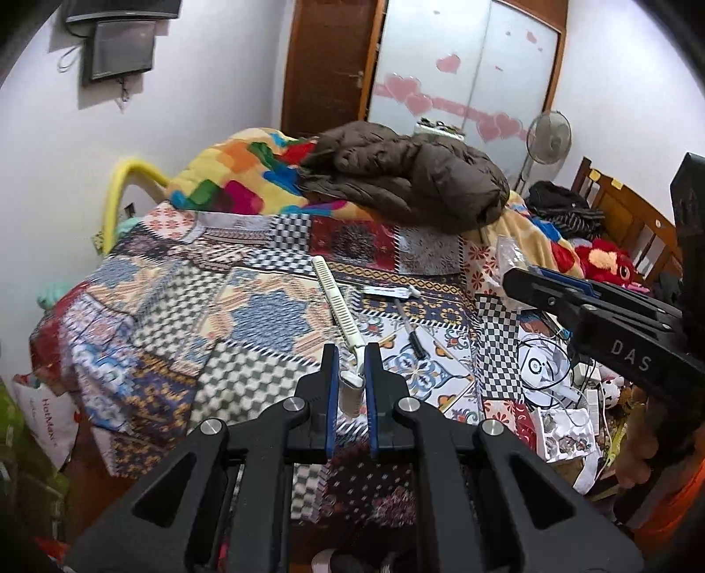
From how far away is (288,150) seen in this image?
0.915 metres

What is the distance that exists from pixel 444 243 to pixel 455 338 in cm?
25.5

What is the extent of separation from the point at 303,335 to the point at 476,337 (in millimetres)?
330

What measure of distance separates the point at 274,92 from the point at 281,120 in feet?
1.139

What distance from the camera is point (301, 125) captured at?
99.21 inches

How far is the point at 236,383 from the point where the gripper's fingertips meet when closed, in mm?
262

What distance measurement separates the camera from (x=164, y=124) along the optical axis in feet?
3.396

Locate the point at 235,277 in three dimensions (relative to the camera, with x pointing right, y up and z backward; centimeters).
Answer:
(-22.2, 1.2, -47.7)

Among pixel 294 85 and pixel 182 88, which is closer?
pixel 182 88

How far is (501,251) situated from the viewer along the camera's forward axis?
0.173 m

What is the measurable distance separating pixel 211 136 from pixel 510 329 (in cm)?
206.2

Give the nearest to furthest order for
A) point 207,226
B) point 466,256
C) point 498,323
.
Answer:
point 498,323 → point 466,256 → point 207,226

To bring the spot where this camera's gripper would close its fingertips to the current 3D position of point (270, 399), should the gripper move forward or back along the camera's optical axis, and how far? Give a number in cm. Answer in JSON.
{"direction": "forward", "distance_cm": 18.5}

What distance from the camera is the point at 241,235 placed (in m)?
0.645

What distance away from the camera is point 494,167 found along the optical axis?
0.712m

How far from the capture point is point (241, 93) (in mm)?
1690

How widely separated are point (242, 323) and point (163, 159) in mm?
1401

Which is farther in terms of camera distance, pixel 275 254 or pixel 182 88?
pixel 182 88

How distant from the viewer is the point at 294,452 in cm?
6.3

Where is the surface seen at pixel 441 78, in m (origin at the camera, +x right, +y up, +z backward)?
(0.687, 1.601, -1.571)

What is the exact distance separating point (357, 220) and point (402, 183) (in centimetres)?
13.4

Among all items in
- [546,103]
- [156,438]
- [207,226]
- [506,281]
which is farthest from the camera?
[546,103]

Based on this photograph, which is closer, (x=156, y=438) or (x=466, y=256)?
(x=156, y=438)

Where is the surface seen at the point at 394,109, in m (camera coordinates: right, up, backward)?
(0.325, 1.378, -1.800)

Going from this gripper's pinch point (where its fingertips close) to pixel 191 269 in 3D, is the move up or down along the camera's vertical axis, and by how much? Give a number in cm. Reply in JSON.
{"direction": "up", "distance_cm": 6.3}

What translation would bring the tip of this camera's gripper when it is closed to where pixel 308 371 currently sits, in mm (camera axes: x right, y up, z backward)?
(-61, -86, -225)

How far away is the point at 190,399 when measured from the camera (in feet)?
0.964
